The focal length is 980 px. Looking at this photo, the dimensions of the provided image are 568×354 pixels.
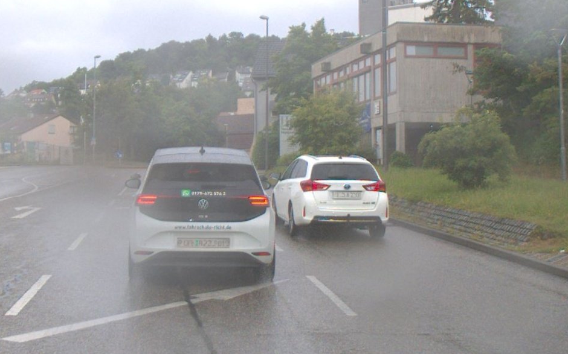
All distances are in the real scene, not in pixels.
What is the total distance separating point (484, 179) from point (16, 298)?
1490cm

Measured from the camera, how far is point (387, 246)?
1622 centimetres

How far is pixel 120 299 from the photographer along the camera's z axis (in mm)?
10299

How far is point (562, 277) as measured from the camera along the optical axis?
12591mm

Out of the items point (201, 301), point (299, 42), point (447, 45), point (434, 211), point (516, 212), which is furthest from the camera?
point (299, 42)

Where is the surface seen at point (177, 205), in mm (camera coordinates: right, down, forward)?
(-1189, 302, 10809)

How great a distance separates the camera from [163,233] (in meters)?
10.7

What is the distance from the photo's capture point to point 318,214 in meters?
16.9

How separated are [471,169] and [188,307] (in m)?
13.5

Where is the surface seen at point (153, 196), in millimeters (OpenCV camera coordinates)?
(-1464, 208, 10838)

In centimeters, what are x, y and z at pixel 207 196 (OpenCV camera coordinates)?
(-86, 21, 1089)

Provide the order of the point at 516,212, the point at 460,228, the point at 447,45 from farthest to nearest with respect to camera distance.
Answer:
the point at 447,45, the point at 460,228, the point at 516,212

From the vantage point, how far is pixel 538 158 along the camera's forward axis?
118ft

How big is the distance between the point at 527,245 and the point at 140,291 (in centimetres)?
697

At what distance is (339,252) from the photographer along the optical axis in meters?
16.9

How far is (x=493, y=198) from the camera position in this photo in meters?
18.9

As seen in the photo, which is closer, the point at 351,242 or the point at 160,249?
the point at 160,249

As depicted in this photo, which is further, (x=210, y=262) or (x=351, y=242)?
(x=351, y=242)

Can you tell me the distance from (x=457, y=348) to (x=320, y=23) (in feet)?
208

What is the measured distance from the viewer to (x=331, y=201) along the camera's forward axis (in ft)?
55.4

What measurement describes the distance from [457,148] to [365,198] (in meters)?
6.75

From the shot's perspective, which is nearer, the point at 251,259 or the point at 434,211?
the point at 251,259

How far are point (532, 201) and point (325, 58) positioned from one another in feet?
151
